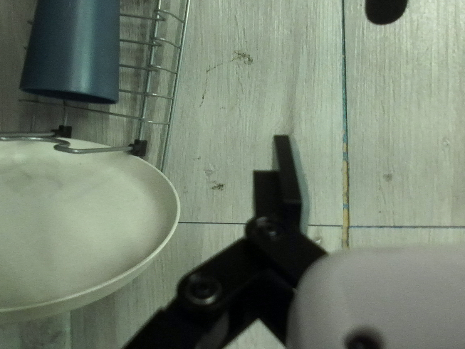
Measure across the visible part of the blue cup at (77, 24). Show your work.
Actual size ≈ 7.4 cm
Edges: (33, 24), (119, 25)
Apparent size = √((119 - 33)² + (25 - 24)²) = 86 px
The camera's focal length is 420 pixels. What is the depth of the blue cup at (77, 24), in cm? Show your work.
Distance from the camera = focal length × actual size / apparent size = 420 × 7.4 / 86 = 36.1 cm
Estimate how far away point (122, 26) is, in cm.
45.3
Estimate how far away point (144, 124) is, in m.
0.452
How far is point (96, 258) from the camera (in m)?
0.331
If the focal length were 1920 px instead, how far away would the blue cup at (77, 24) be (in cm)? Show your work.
Distance from the camera = focal length × actual size / apparent size = 1920 × 7.4 / 86 = 165.2 cm
